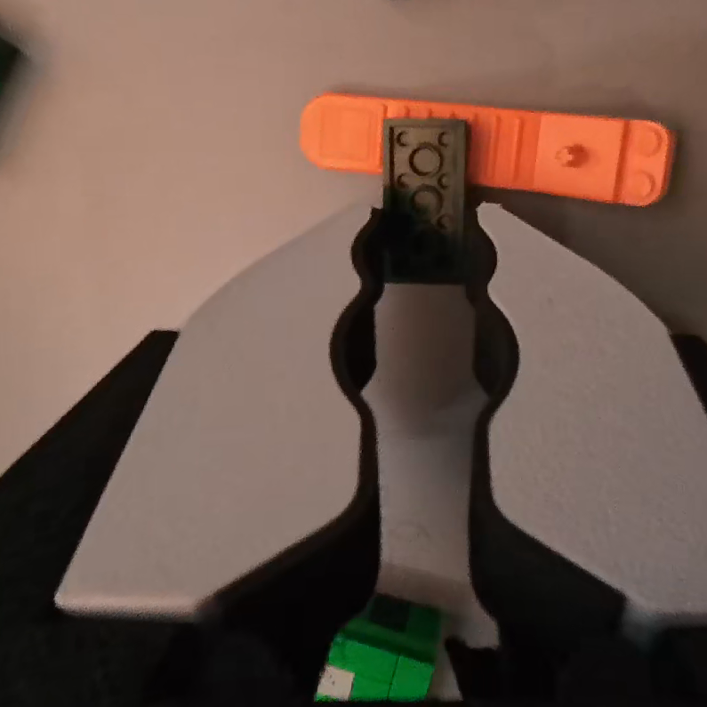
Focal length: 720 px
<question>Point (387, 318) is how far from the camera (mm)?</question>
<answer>159 mm</answer>
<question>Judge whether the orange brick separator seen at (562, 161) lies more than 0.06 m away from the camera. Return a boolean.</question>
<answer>true</answer>
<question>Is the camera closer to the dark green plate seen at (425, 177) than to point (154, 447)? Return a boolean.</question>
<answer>false</answer>
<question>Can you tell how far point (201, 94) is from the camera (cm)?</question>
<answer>15.1 cm</answer>
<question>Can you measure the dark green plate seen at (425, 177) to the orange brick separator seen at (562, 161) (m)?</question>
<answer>0.026 m</answer>
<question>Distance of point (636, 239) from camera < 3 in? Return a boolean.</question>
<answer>false</answer>
